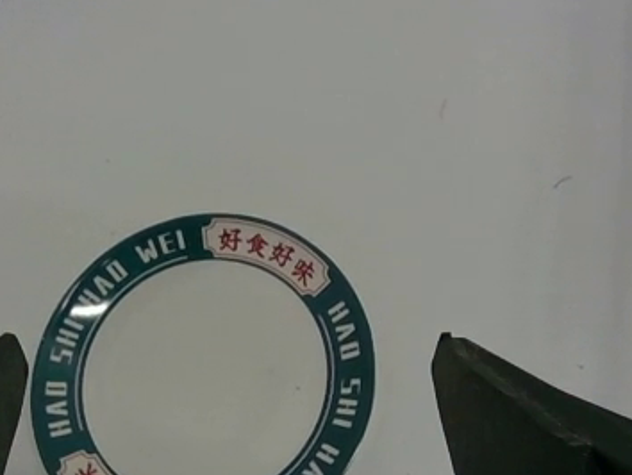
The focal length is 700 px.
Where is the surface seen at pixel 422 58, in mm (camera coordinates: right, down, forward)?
(65, -112, 448)

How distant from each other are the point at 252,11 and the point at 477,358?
1.316 ft

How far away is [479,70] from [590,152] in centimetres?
8.4

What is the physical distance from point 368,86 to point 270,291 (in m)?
0.150

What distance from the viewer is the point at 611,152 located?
0.403 meters

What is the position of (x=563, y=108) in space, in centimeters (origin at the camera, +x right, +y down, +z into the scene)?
(14.2, -7.4, 42.0)

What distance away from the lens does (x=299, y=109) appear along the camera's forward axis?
1.437 ft

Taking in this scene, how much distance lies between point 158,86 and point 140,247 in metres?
0.126

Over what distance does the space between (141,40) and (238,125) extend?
10.9 centimetres

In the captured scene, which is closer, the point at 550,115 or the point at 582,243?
the point at 582,243

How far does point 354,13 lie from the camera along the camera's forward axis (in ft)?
1.551

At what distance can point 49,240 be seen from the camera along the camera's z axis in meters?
0.410

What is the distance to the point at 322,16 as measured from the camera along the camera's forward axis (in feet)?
1.556

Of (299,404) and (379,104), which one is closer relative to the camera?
(299,404)

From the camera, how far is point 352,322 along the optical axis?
1.174 ft

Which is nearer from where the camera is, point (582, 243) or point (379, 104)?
point (582, 243)

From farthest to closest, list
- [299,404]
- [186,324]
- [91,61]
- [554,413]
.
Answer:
[91,61] > [186,324] > [299,404] > [554,413]

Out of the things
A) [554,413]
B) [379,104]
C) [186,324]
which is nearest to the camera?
[554,413]

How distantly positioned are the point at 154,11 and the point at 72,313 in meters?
0.234

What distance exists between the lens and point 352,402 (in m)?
0.342

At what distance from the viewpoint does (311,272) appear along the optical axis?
1.223 feet

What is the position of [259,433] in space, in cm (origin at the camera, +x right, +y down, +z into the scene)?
(-2.8, 9.7, 34.1)

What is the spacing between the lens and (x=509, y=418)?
4.33 inches
